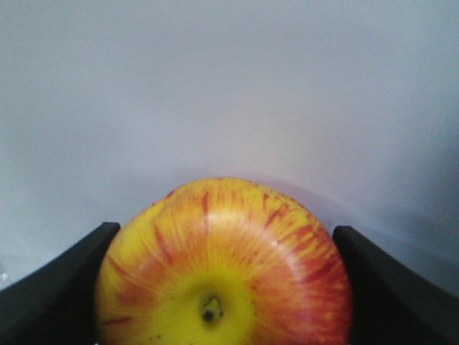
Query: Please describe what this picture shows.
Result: The picture shows a round, yellow and red object resembling an apple between two dark gripper fingers, against a plain pale grey-blue background.
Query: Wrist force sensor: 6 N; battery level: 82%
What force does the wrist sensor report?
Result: The wrist force sensor reports 6 N.
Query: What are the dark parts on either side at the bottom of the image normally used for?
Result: Gripping and holding objects.
